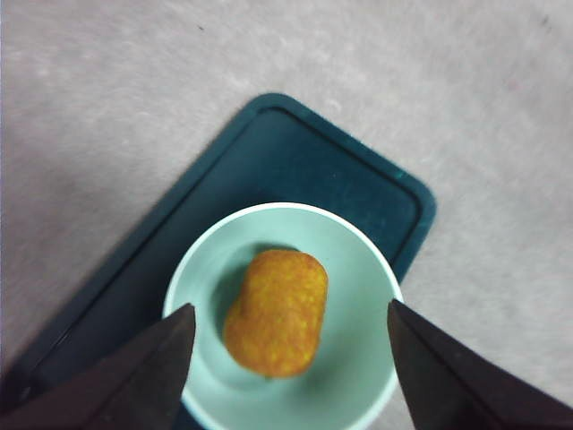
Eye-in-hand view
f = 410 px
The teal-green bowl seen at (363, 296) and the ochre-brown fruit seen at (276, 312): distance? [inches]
About 2.2 inches apart.
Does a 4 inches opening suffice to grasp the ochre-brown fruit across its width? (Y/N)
Y
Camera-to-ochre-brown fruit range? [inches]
It's about 8.3 inches away.
